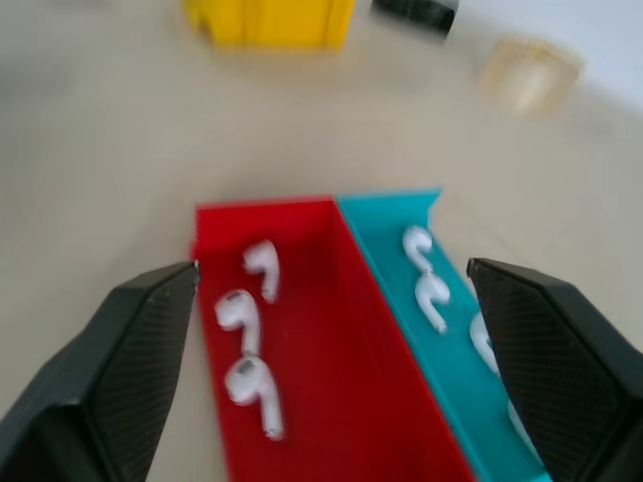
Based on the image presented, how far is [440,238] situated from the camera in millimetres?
266

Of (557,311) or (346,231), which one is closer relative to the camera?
(557,311)

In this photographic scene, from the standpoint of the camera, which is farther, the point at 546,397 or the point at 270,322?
the point at 270,322

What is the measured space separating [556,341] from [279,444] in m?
0.120

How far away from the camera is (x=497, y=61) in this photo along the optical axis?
1.606 ft

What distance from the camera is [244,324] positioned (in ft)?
0.604

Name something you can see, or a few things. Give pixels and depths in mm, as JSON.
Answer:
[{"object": "earbuds", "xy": [247, 314], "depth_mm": 183}]

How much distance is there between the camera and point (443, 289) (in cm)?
21.5

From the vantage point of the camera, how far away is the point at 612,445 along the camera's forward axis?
58 millimetres

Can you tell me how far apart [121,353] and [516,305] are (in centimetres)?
7.5

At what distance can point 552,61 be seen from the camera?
436 millimetres

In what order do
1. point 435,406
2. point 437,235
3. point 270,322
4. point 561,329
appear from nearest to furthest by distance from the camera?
point 561,329 → point 435,406 → point 270,322 → point 437,235

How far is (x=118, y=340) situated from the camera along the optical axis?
6.3 cm

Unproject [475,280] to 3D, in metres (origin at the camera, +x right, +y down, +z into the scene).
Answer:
(0.042, 0.010, 0.103)

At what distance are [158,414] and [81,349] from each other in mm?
22

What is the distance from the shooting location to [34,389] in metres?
0.057

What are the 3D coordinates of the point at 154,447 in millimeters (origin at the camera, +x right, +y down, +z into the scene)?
(-31, 40, 75)
